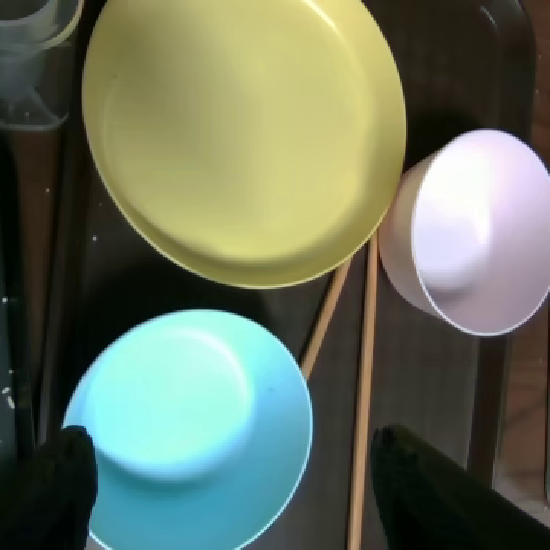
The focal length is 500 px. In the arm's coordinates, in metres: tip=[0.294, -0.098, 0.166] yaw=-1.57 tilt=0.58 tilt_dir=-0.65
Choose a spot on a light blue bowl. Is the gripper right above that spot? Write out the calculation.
Light blue bowl: pixel (190, 404)
Spot straight below the gripper: (113, 348)
Offset right in the picture ≈ 0.048 m
Offset up in the picture ≈ -0.038 m
Picture right, in the arm's axes = (cos(yaw), sin(yaw)) = (cos(-1.57), sin(-1.57)) = (0.001, -1.000)
Picture up, in the arm's axes = (-sin(yaw), cos(yaw)) = (1.000, 0.001)
Move = offset right × picture right + offset up × picture up = 0.048 × (0.001, -1.000) + (-0.038) × (1.000, 0.001) = (-0.038, -0.048) m
Goal = tip + move = (0.294, -0.098) + (-0.038, -0.048) = (0.256, -0.146) m
Distance to move = √((-0.038)² + (-0.048)²) = 0.061 m
Lined up (within 0.02 m)? 0.061 ≥ 0.02, so no
